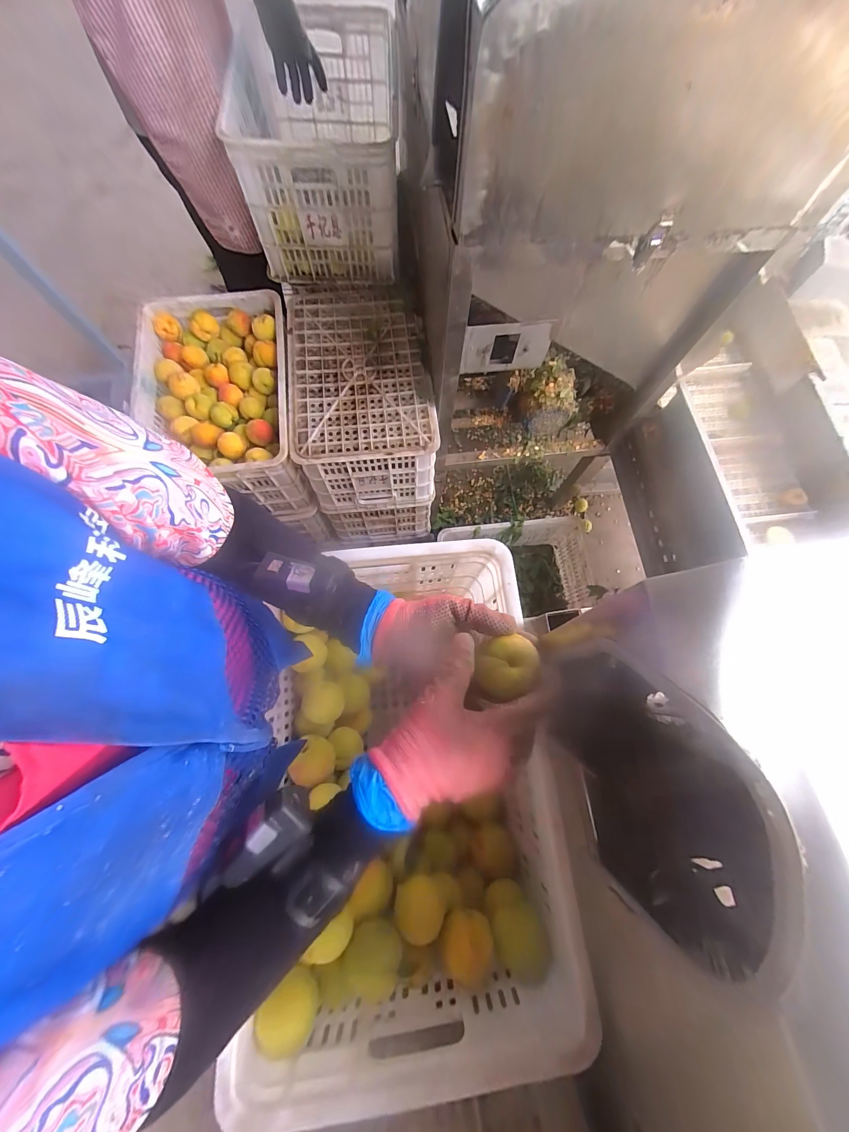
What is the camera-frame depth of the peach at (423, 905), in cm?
44.1
